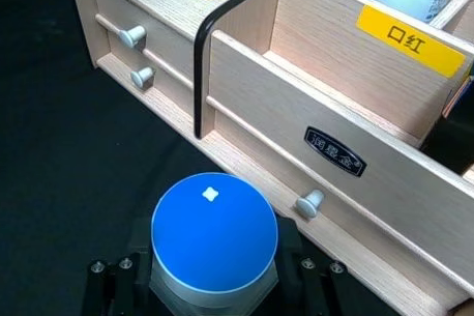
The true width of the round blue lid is 4.5 cm.
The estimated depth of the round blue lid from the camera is 14.5 cm.
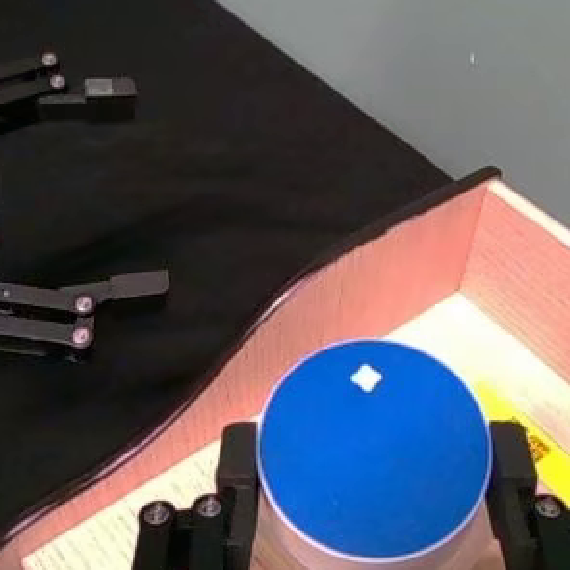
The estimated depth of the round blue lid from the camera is 14.7 cm.
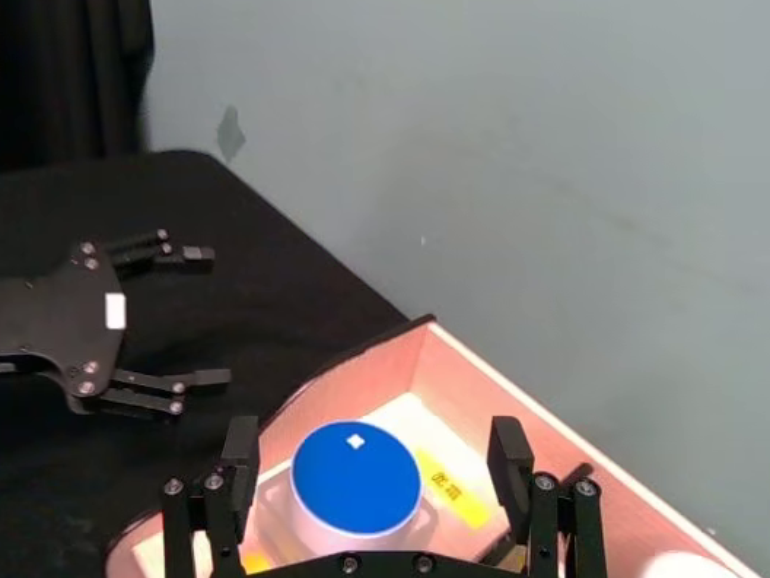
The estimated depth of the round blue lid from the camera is 22.8 cm.
